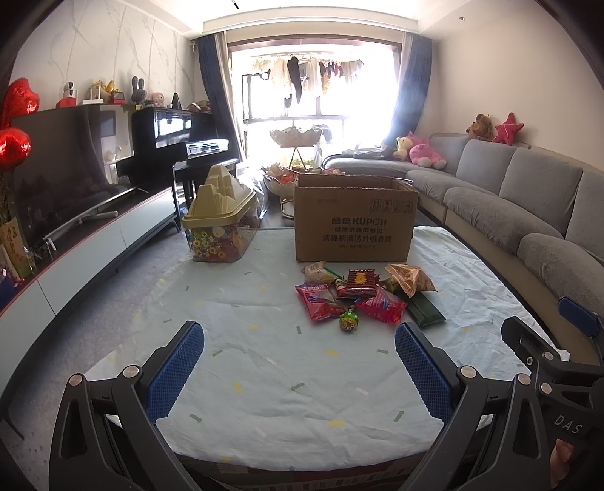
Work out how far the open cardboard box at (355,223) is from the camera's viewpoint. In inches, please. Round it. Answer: It's roughly 16 inches from the lens.
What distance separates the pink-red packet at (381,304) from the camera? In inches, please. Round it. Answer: I'd estimate 12 inches.
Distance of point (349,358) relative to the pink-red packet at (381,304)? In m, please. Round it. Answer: approx 0.09 metres
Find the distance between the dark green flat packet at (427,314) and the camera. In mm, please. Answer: About 299 millimetres.
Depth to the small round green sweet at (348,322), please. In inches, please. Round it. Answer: That's 11 inches.
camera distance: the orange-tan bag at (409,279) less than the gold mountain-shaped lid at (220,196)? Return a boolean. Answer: true
